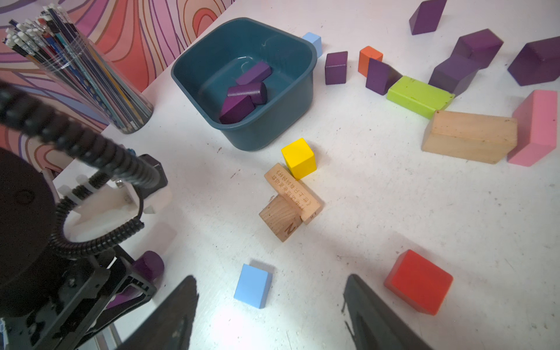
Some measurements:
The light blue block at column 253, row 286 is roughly 32 mm across.
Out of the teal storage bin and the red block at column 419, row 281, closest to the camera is the red block.
